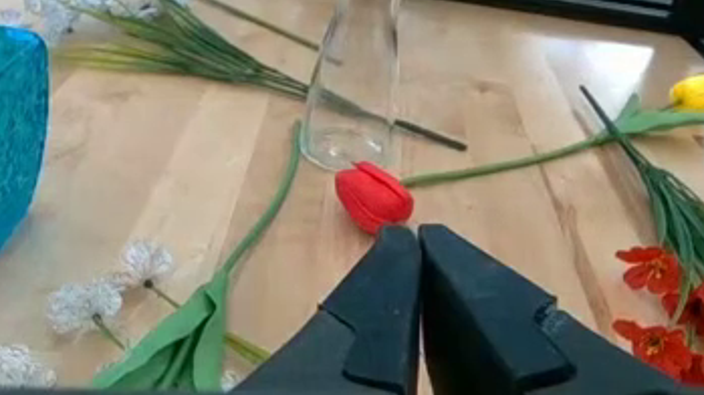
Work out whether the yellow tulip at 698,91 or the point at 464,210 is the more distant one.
the yellow tulip at 698,91
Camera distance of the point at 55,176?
0.363 m
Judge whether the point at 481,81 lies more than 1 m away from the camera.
no
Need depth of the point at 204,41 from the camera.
0.506 m
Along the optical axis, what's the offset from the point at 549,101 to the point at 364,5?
-0.171 m
